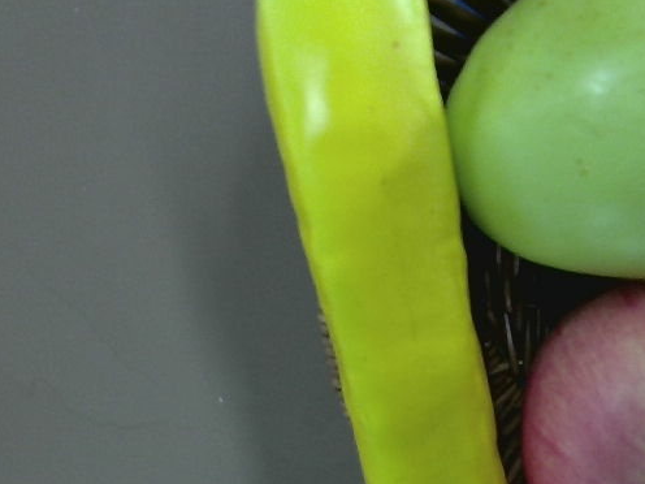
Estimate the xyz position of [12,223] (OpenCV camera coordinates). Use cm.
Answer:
(-12.5, -0.8, 24.3)

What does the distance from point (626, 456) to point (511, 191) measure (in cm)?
6.1

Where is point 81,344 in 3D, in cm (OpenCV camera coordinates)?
(-10.1, 4.3, 25.0)

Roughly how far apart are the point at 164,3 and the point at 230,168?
5.7cm

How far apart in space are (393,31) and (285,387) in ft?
0.506

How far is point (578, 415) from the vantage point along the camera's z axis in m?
0.129

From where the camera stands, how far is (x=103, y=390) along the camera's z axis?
254 millimetres

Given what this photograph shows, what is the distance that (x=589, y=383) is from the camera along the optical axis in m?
0.129

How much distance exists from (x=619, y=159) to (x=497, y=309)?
84 millimetres

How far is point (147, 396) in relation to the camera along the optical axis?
248 millimetres

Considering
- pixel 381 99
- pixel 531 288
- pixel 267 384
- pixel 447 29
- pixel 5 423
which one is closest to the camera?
pixel 381 99

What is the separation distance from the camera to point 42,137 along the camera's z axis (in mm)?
228

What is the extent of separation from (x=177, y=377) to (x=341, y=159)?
15.9 cm

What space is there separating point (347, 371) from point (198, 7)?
132 mm

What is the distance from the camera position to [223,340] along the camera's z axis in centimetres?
23.0

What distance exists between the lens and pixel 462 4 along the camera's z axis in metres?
0.147

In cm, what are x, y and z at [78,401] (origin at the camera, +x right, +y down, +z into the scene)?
(-10.6, 7.0, 25.9)

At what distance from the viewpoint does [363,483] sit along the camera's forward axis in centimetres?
23.1

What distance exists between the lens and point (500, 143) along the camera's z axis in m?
0.113

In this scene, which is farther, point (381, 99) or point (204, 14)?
point (204, 14)

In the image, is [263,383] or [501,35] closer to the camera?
[501,35]

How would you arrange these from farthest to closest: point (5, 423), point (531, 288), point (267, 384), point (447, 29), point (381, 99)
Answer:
point (5, 423) → point (267, 384) → point (531, 288) → point (447, 29) → point (381, 99)

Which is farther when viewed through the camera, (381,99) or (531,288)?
(531,288)
